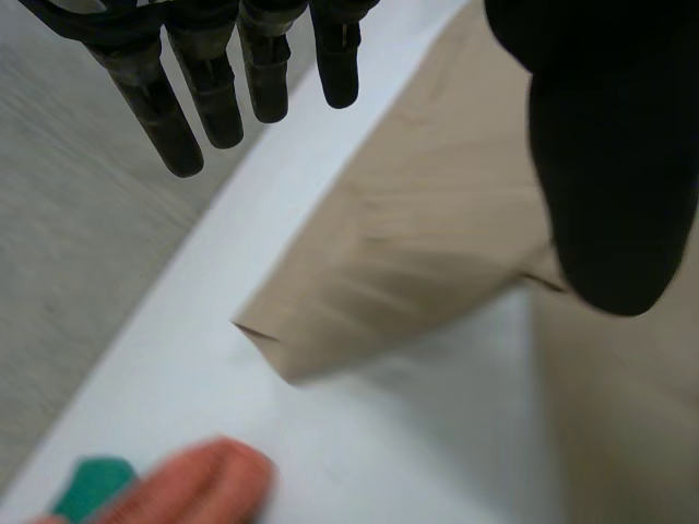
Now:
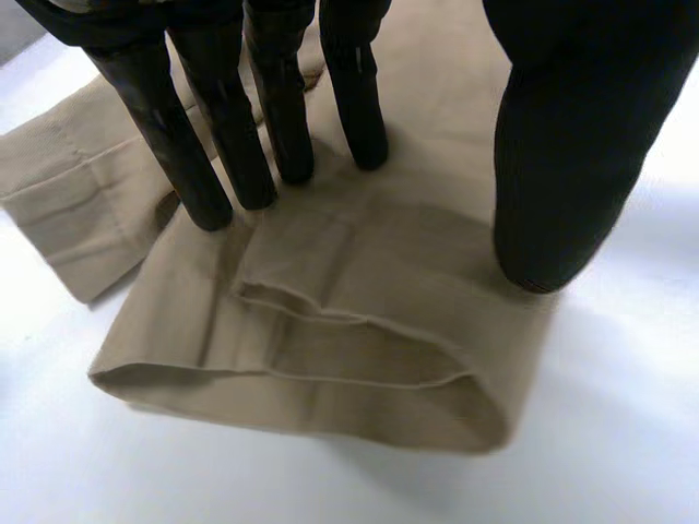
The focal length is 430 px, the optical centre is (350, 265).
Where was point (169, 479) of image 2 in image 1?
out of view
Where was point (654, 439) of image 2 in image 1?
out of view
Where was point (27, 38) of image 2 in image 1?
[217, 187]
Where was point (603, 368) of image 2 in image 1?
out of view
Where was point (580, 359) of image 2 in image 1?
out of view
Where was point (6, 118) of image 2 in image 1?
[235, 269]
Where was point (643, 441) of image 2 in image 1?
out of view
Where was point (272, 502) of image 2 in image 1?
out of view
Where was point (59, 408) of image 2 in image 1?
out of view
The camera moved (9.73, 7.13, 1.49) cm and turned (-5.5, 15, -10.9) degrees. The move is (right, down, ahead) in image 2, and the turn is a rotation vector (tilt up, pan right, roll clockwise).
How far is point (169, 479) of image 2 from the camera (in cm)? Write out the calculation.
In image 1: out of view, so can't triangulate
Estimated depth ≈ 22.6 cm
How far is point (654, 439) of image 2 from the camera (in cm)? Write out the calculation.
In image 1: out of view, so can't triangulate
Estimated depth ≈ 20.2 cm
